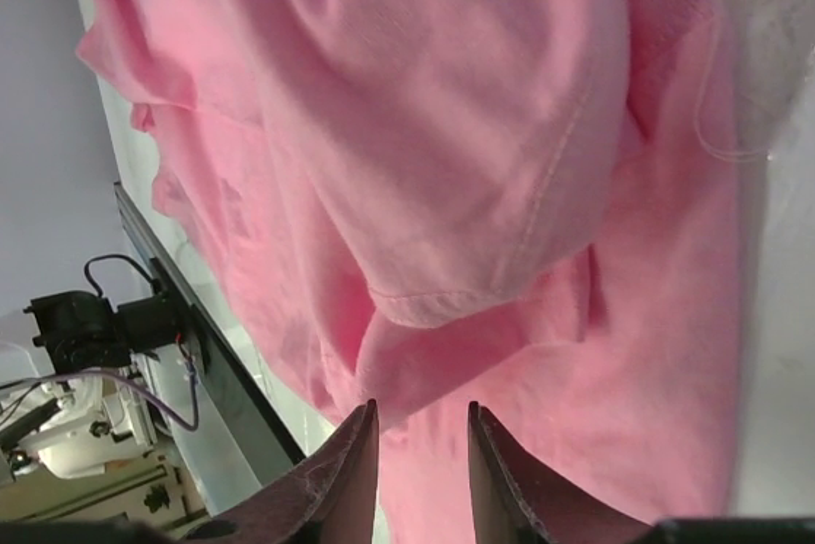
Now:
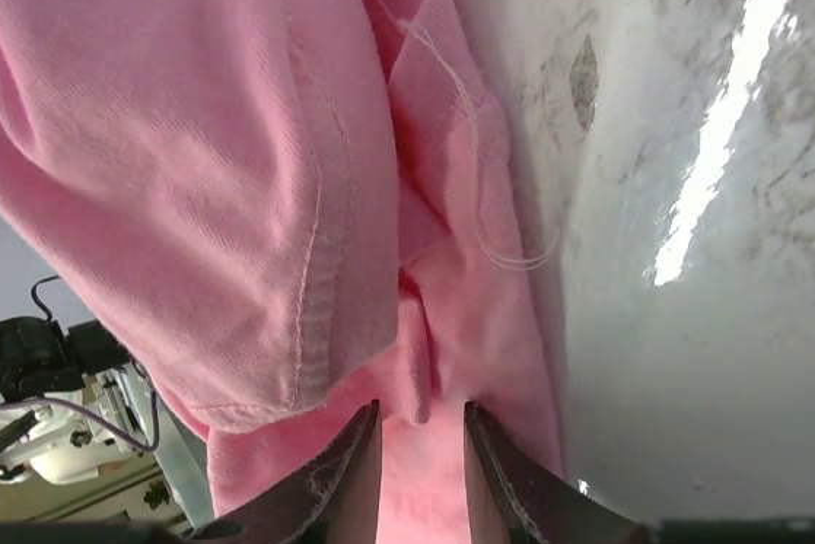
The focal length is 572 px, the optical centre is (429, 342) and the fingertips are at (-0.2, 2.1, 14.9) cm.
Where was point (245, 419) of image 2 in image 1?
[443, 309]
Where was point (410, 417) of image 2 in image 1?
[562, 340]
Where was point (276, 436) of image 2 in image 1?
[422, 353]
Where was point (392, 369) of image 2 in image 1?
[542, 296]
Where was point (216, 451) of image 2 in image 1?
[368, 364]
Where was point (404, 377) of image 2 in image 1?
[559, 300]
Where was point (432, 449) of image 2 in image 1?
[573, 377]
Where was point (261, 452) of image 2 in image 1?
[408, 369]
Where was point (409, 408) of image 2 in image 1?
[561, 331]
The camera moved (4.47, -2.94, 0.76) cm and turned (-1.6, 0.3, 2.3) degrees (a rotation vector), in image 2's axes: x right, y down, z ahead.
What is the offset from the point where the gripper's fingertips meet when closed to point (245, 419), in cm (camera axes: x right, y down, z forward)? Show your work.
In image 1: (443, 309)
Lens distortion: small
With the camera's turn undone = (443, 309) rotated by (1.6, -0.3, -2.3) degrees = (438, 292)
Parallax in x = 438 - 245 = 193 px
Pixels from centre = 438 - 429 = 9 px
Depth = (focal length * move right - pixels from centre * move ahead) / parallax = (572 * 4.47 - 9 * 0.76) / 193 = (2556.84 - 6.84) / 193 = 2550 / 193 = 13.2 cm
Right of the camera = (x - centre x) * depth / focal length = (245 - 429) * 13.2 / 572 = -4.2 cm
Down from the camera = (y - centre y) * depth / focal length = (419 - 342) * 13.2 / 572 = 1.8 cm
Offset = (right, down, depth) - fingertips = (-4.2, 1.8, 13.2) - (-0.2, 2.1, 14.9) = (-4.0, -0.3, -1.7) cm
Between the fingers? maybe
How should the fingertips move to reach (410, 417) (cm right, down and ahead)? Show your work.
In image 1: (562, 340)
Lens distortion: small
With the camera's turn undone = (562, 340) rotated by (1.6, -0.3, -2.3) degrees = (558, 319)
Parallax in x = 558 - 410 = 148 px
Pixels from centre = 558 - 429 = 129 px
Depth = (focal length * move right - pixels from centre * move ahead) / parallax = (572 * 4.47 - 129 * 0.76) / 148 = (2556.84 - 98.04) / 148 = 2458.8 / 148 = 16.6 cm
Right of the camera = (x - centre x) * depth / focal length = (410 - 429) * 16.6 / 572 = -0.6 cm
Down from the camera = (y - centre y) * depth / focal length = (417 - 342) * 16.6 / 572 = 2.2 cm
Offset = (right, down, depth) - fingertips = (-0.6, 2.2, 16.6) - (-0.2, 2.1, 14.9) = (-0.4, 0.1, 1.7) cm
Between the fingers? maybe
